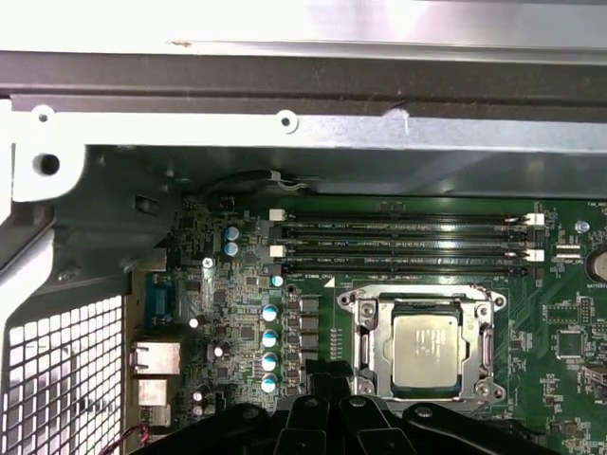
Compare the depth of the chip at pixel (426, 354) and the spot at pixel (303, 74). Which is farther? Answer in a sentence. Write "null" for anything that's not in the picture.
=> The chip at pixel (426, 354) is the farther one.
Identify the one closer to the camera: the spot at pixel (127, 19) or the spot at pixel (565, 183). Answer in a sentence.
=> The spot at pixel (565, 183) is nearer.
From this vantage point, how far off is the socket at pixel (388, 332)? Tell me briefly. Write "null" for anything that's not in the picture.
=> 218 millimeters or so.
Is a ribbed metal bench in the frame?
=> nope
